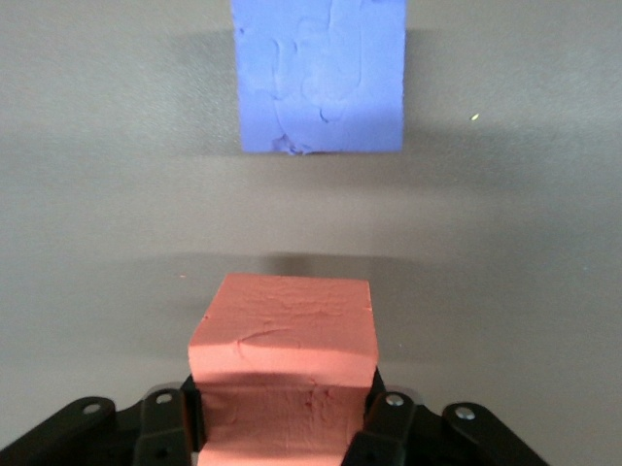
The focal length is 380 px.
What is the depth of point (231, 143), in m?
0.201
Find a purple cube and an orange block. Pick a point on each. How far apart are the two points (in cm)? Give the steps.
Purple cube: pixel (320, 73), depth ≈ 13.7 cm
Orange block: pixel (284, 367), depth ≈ 12.5 cm
Difference across the image ≈ 10.4 cm
Depth difference = 13.7 − 12.5 = 1.2 cm
Straight-line distance = √(difference across the image² + depth difference²) = √(10.4² + 1.2²) = 10.5 cm
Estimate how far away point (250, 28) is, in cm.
13.2
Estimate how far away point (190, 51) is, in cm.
18.9
